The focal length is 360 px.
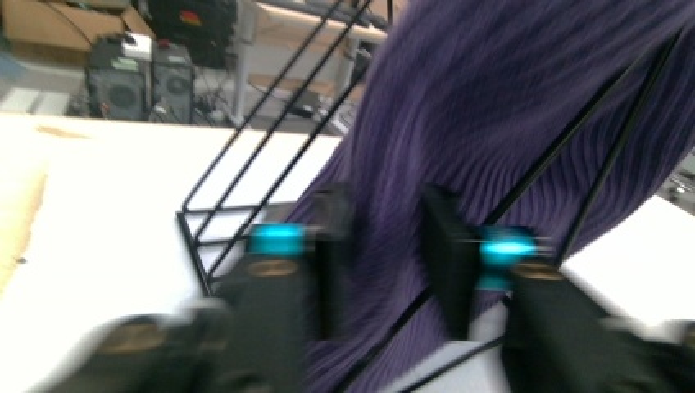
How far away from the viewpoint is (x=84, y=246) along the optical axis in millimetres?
197

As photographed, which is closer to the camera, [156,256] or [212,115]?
[156,256]

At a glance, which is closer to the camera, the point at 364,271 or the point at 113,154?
the point at 364,271

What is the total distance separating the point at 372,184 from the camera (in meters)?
0.095

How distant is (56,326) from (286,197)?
16.4cm

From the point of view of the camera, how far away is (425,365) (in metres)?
0.192

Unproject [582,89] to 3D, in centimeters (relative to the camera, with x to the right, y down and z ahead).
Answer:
(6.2, -2.8, 9.3)

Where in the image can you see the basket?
[246,156]

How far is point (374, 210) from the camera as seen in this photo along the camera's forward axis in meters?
0.092

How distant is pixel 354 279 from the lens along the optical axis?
98 mm

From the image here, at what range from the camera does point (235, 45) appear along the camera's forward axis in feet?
7.905

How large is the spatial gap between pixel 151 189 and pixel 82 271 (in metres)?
0.083

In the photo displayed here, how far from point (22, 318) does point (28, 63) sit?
7.716 ft

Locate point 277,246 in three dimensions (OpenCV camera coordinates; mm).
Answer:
(-14, 10, 74)

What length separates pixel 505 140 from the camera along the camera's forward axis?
0.312ft

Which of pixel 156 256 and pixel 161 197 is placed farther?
pixel 161 197

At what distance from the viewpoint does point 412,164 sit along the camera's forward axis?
101 mm

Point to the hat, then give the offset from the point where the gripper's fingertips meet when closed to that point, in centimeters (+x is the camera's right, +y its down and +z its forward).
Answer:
(492, 123), offset (3.0, -2.7, -1.7)

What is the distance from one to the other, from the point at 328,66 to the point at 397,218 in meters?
1.980
